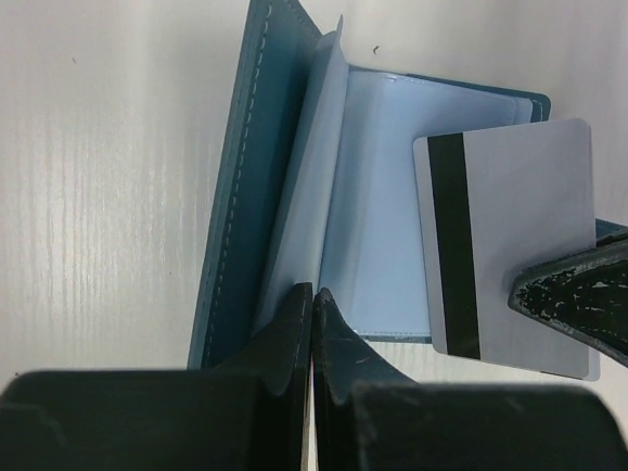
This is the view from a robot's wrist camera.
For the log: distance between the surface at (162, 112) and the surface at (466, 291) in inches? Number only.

5.0

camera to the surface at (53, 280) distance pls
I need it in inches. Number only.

6.0

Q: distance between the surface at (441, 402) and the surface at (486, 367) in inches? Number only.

6.8

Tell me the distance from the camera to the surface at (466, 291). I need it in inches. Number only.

6.2

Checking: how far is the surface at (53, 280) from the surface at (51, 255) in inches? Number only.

0.4

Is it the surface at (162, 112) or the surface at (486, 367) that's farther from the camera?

surface at (486, 367)

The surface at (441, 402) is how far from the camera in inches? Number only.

1.3

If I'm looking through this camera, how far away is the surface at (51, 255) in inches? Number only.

5.9

